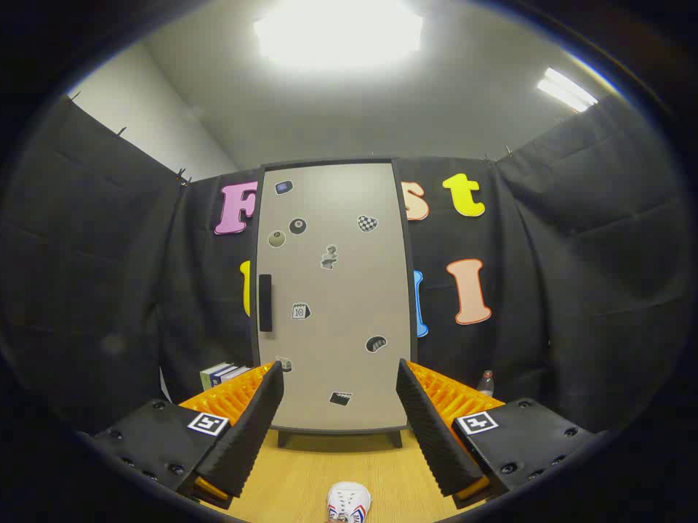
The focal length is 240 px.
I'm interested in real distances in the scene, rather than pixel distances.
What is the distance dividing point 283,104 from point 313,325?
2476 millimetres

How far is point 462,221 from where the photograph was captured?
0.973 m

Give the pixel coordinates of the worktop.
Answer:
(310,475)

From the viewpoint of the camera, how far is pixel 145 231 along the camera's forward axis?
861 mm

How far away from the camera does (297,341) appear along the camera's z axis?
0.497 m

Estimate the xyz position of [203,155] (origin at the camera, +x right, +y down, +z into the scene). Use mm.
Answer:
(-1579, -1362, 2003)

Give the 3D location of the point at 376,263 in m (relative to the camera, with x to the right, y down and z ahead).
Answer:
(0.062, 0.004, 0.525)

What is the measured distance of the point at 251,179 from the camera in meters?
1.094

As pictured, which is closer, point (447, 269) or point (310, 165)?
point (310, 165)

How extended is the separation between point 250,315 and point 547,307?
1095 millimetres

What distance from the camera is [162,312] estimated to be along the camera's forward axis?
0.858 meters

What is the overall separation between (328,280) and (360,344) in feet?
0.583

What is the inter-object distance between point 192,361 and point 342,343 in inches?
31.76

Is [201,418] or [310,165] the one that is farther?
[310,165]

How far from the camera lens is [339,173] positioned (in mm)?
584

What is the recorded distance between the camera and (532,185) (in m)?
0.805

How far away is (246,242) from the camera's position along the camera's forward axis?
979mm

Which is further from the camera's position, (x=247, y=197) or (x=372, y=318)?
(x=247, y=197)
